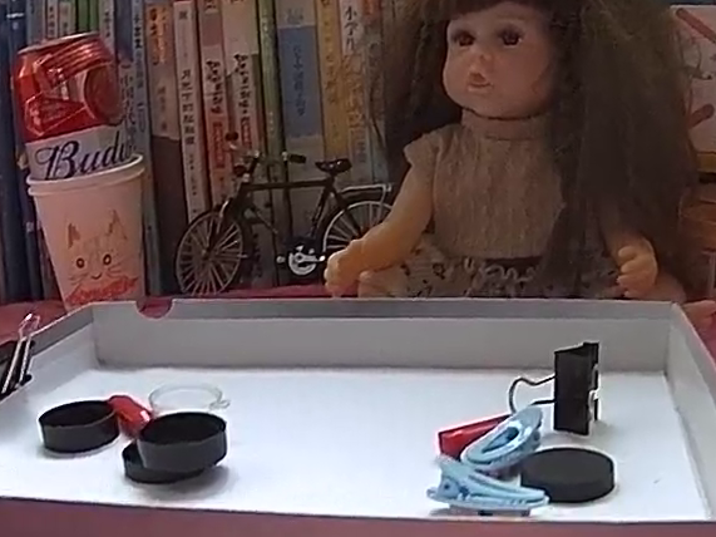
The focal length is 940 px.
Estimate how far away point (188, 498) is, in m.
0.322
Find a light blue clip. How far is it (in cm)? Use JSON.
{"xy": [468, 489], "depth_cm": 30.2}
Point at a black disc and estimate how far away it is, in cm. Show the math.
Pixel: (566, 473)
Edges: (519, 474), (613, 474)
Apparent size = 613 - 519 = 94 px
Physical size ≈ 3.2 cm
Distance = focal length * physical size / apparent size = 940 * 3.2 / 94 = 32.0 cm
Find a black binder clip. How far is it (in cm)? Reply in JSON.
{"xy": [8, 360], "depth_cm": 38.0}
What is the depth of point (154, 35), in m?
0.595
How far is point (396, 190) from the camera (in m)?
0.576
